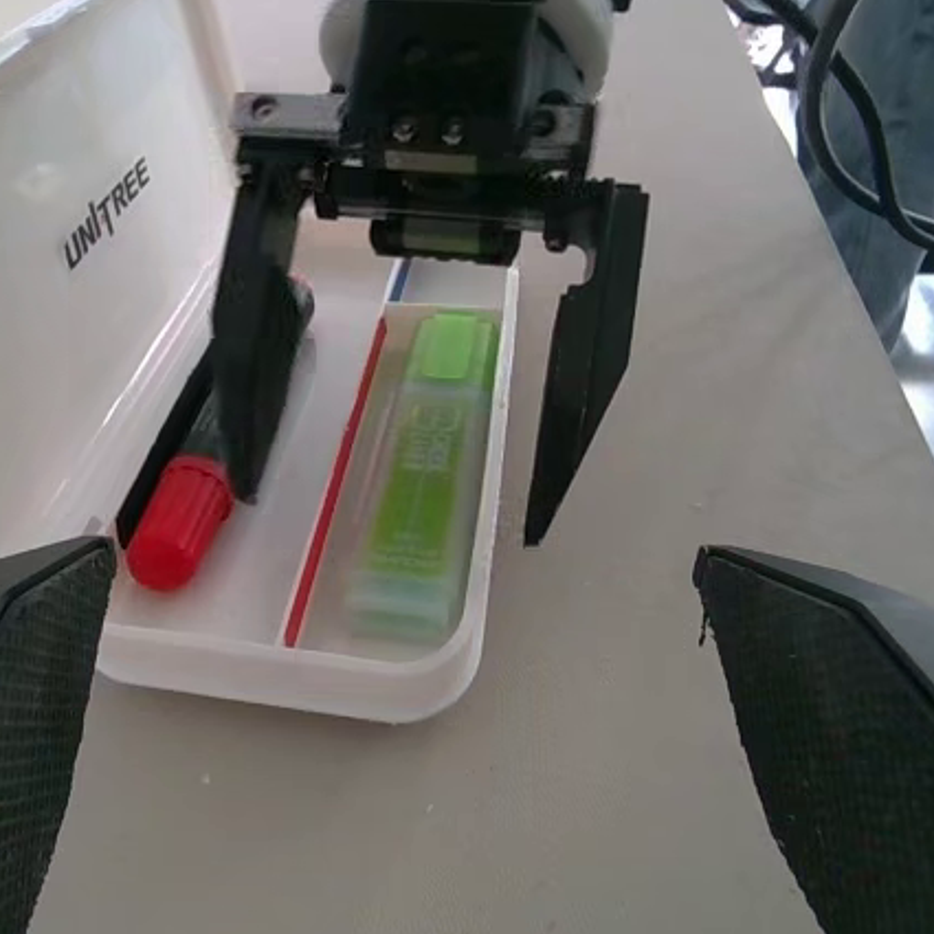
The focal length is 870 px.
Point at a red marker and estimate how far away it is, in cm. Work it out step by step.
Position in the image: (179, 521)
Edges: (159, 480), (227, 515)
Size in pixels = sqrt((227 - 159)^2 + (515 - 480)^2) = 76 px
Actual size ≈ 1.8 cm
Depth = focal length * actual size / size in pixels = 870 * 1.8 / 76 = 20.6 cm
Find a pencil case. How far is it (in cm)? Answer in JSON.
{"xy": [372, 695], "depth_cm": 16.7}
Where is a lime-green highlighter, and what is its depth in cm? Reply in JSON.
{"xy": [427, 458], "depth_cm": 20.9}
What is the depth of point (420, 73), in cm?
17.4
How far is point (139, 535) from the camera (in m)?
0.190
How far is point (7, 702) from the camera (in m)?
0.072
